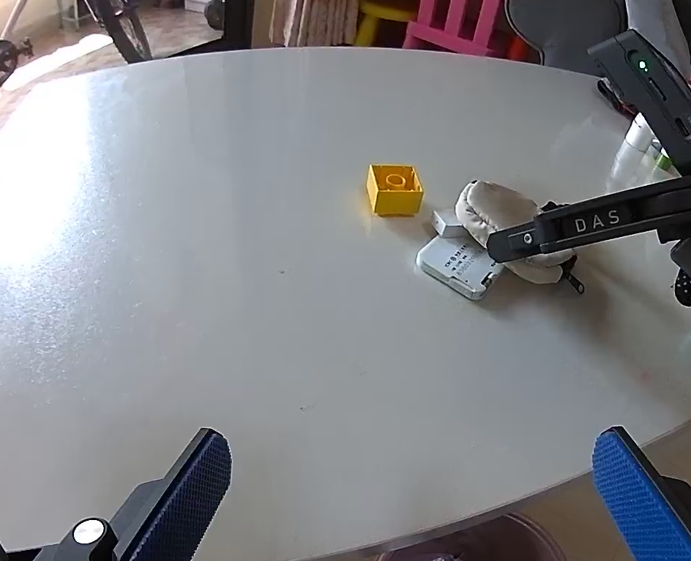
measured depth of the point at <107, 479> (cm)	17
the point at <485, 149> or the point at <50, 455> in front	point at <50, 455>
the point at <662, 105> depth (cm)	15
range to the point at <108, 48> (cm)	165
